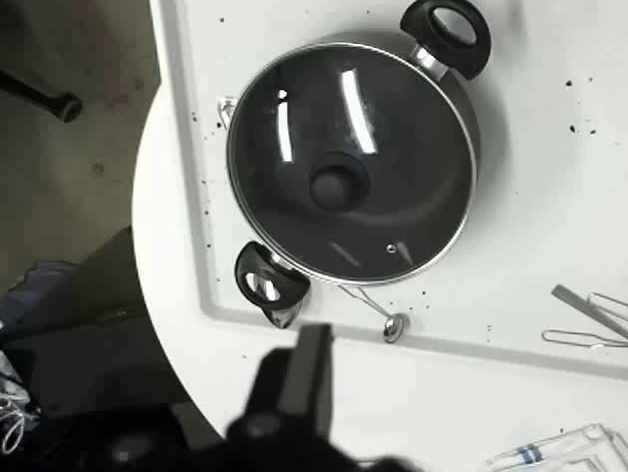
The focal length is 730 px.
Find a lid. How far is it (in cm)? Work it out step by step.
Position in the image: (402, 164)
Edge pixels: (276, 64), (426, 263)
Size in pixels = sqrt((426 - 276)^2 + (263 - 64)^2) = 249 px
True size ≈ 24.7 cm
Depth = focal length * true size / size in pixels = 730 * 24.7 / 249 = 72.4 cm
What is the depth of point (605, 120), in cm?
73.1
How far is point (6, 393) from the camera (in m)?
1.627
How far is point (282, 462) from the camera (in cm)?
10.7
